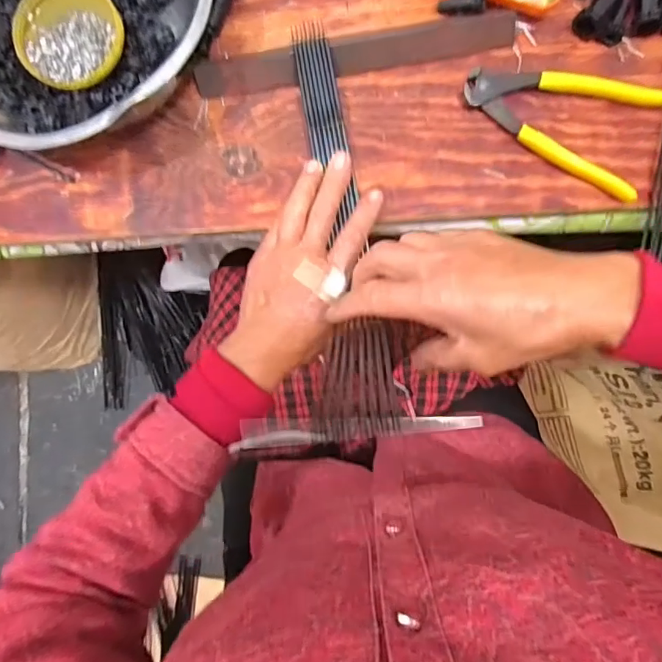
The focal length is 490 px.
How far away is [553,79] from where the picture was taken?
1.271 feet

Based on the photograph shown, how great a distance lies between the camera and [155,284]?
108.7 centimetres

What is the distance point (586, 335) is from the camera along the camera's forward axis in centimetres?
25.5

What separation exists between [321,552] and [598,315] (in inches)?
8.41

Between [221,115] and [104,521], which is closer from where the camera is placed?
[104,521]

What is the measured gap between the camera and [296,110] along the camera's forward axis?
40.6 cm

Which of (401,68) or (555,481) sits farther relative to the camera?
(555,481)

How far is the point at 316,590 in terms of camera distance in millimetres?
255

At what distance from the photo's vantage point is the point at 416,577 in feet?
0.81

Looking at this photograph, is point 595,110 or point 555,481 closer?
point 595,110

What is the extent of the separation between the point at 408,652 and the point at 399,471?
21.7 cm

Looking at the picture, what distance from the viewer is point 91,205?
410mm

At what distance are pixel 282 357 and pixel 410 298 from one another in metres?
0.12

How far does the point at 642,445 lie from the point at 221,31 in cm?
84.1

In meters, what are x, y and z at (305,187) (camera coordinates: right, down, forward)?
(-0.019, -0.113, 0.374)

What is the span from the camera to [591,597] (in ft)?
0.66

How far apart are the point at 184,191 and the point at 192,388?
170mm

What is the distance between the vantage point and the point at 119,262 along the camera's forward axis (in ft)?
3.56

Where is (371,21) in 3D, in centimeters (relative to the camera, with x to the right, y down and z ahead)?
(3.5, -26.8, 40.7)

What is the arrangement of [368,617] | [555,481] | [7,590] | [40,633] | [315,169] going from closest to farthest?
[368,617] → [40,633] → [7,590] → [315,169] → [555,481]

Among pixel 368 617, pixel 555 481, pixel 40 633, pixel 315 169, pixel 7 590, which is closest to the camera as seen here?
pixel 368 617

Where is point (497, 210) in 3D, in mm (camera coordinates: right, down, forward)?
(141, -102, 402)

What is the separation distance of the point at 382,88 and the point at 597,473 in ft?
2.47
